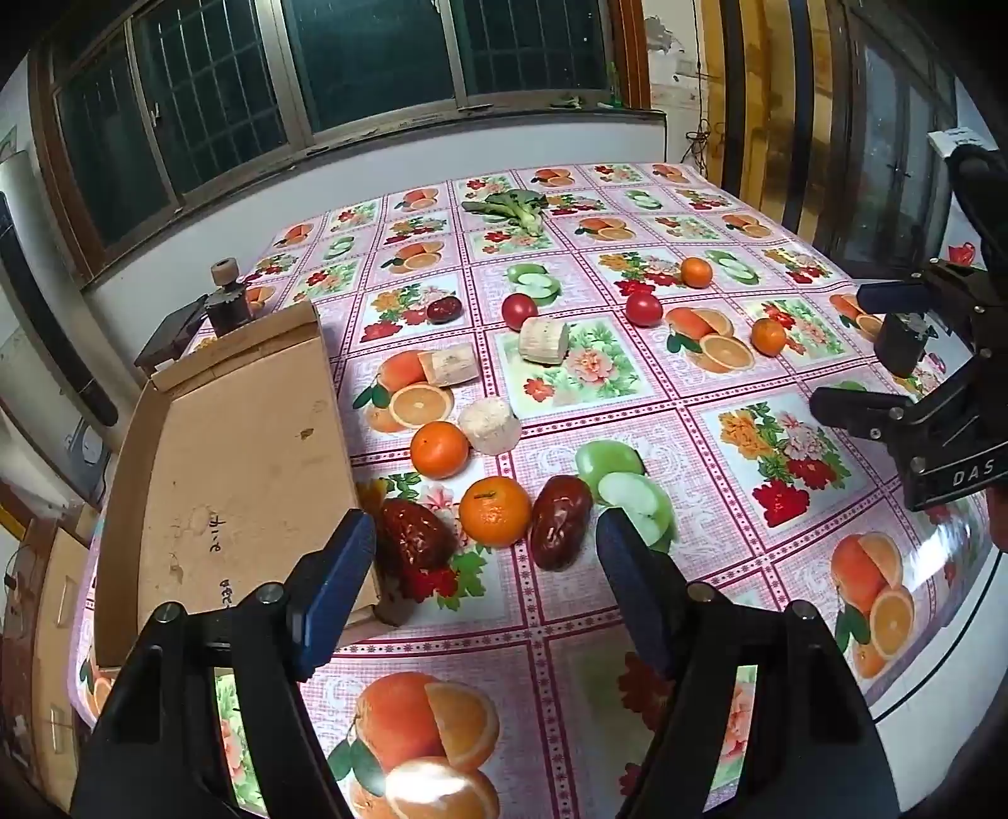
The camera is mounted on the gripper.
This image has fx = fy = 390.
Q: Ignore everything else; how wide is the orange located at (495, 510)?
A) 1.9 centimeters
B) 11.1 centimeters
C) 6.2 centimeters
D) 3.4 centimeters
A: D) 3.4 centimeters
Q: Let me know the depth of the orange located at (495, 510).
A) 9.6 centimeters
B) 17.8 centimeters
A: B) 17.8 centimeters
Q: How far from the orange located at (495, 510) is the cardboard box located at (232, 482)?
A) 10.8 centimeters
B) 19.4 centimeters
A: B) 19.4 centimeters
